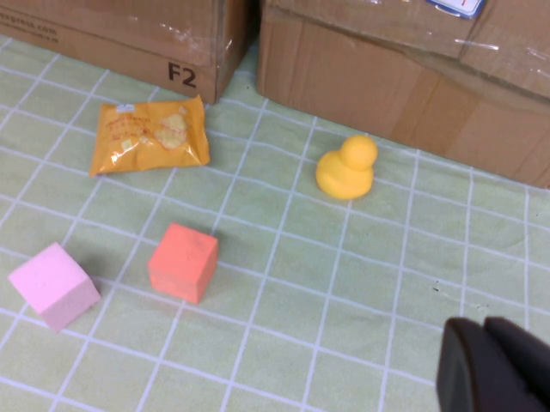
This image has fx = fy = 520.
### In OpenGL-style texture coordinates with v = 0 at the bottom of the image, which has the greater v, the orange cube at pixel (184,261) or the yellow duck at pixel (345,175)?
The yellow duck

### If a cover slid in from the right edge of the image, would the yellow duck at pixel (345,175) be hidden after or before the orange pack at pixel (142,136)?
Before

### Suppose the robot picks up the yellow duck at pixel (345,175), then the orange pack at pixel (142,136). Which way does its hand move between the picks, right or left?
Left

